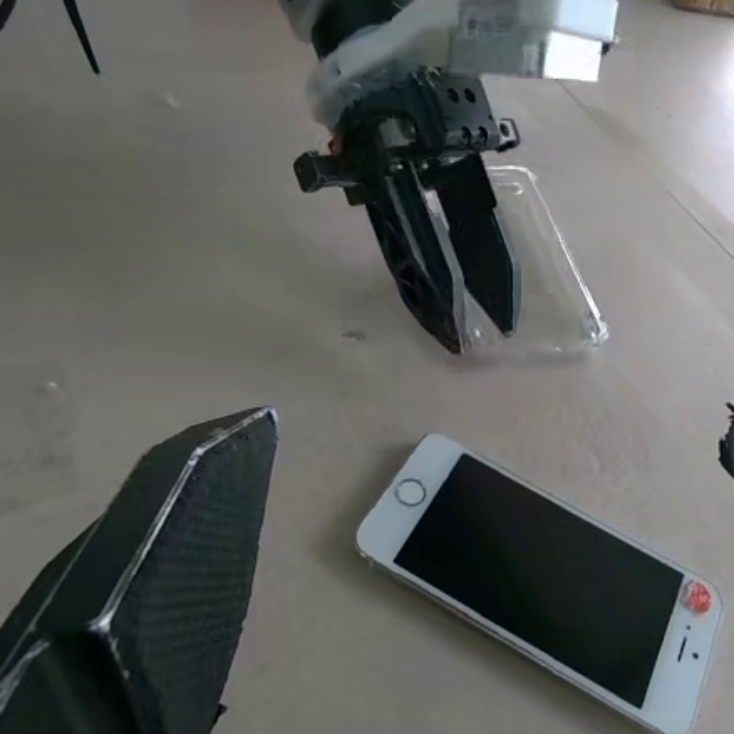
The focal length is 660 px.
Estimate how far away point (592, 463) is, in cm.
25.5
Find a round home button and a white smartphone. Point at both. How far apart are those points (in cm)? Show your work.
Round home button: at (409, 491), depth ≈ 23.1 cm
White smartphone: at (615, 617), depth ≈ 21.4 cm
Offset in the image plane ≈ 7.8 cm
Depth offset = 23.1 − 21.4 = 1.7 cm
Total distance = √(offset in the image plane² + depth offset²) = √(7.8² + 1.7²) = 8.0 cm
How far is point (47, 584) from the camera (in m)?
0.060
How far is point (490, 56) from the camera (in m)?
0.208
